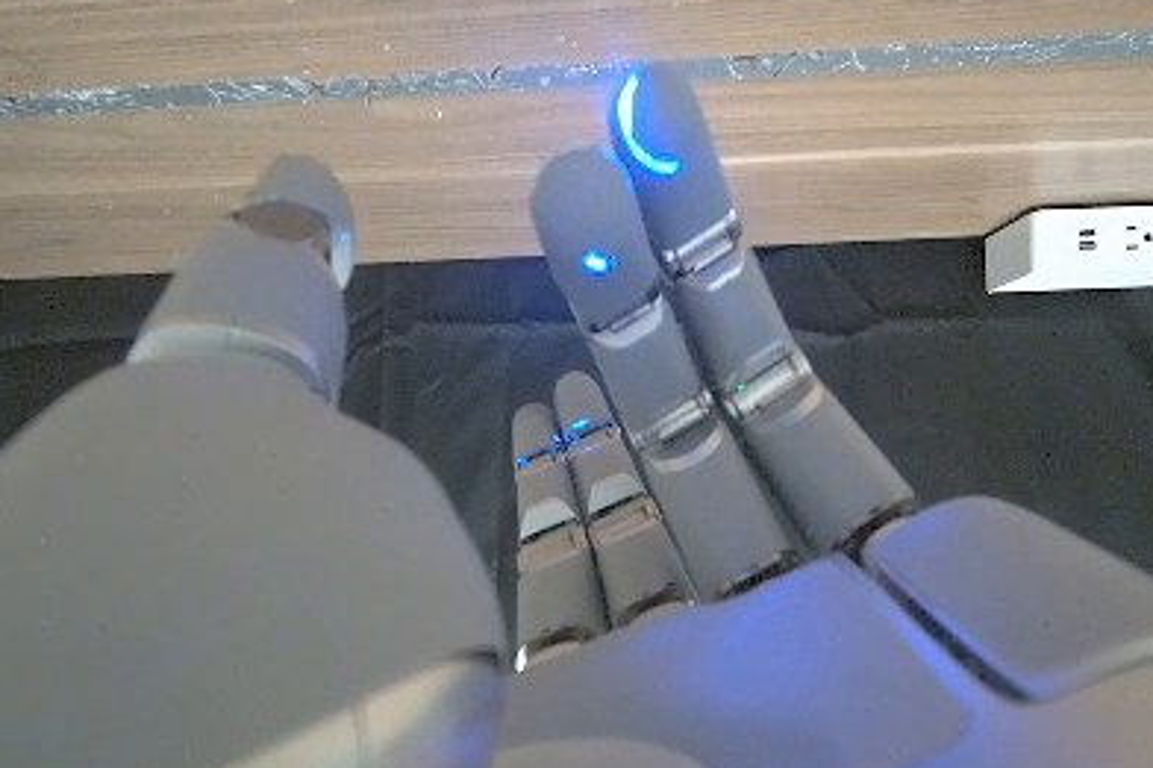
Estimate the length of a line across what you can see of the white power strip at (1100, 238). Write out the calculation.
True size: about 5.9 cm
Edge pixels: (1099, 206), (1103, 286)
Size in the image = sqrt((1103 - 1099)^2 + (286 - 206)^2) = 80 px
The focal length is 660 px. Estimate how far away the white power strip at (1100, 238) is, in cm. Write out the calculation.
Distance = focal length * true size / size in the image = 660 * 5.9 / 80 = 48.7 cm
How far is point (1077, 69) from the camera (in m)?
0.30
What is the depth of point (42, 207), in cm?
41.1
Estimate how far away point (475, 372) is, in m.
0.55
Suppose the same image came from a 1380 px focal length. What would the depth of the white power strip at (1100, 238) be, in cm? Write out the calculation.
Distance = focal length * true size / size in the image = 1380 * 5.9 / 80 = 101.8 cm
